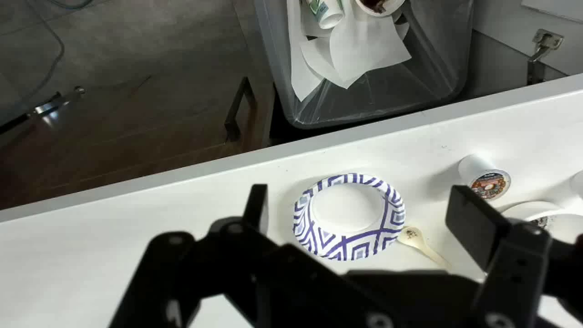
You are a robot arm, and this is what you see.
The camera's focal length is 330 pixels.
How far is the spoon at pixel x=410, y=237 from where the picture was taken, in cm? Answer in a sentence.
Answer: The distance from the camera to the spoon at pixel x=410, y=237 is 50.6 centimetres.
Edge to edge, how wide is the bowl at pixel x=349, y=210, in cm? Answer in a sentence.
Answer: The real-world width of the bowl at pixel x=349, y=210 is close to 15.0 centimetres.
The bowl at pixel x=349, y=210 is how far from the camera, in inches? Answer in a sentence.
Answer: In this image, the depth of the bowl at pixel x=349, y=210 is roughly 18.9 inches.
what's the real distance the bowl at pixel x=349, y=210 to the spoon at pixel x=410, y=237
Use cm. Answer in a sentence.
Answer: The 3D distance between the bowl at pixel x=349, y=210 and the spoon at pixel x=410, y=237 comes to 11.0 centimetres.
